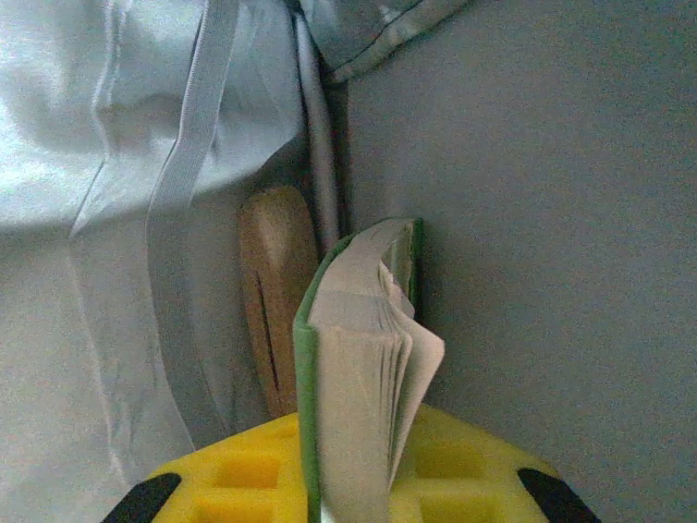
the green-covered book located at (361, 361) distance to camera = 5.6cm
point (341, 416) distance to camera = 5.8cm
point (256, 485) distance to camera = 7.2cm
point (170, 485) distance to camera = 6.1cm
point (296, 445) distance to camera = 7.2cm
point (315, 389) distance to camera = 5.8cm
